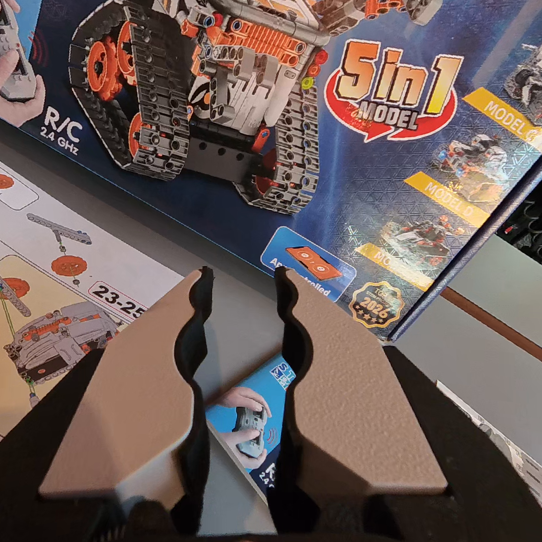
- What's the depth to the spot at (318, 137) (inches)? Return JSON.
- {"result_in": 7.9}
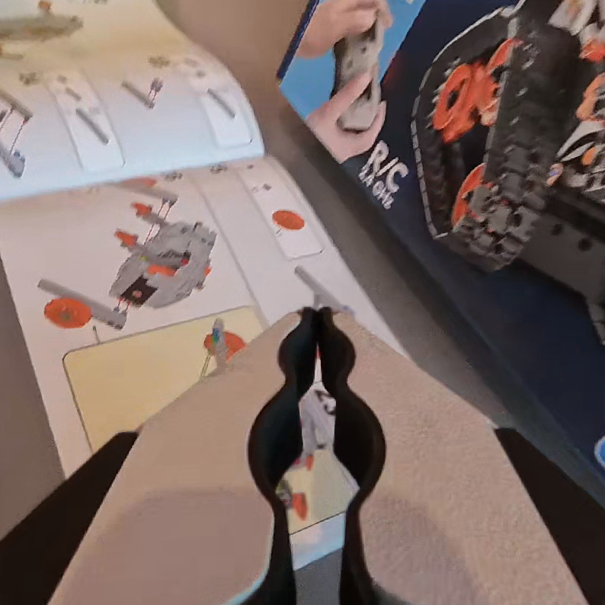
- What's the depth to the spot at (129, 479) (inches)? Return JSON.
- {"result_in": 3.4}
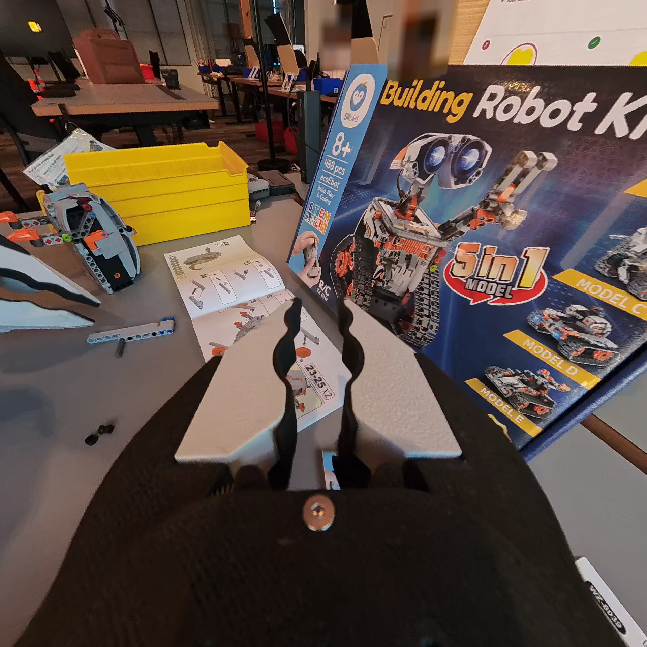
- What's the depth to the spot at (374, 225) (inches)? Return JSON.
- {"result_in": 10.0}
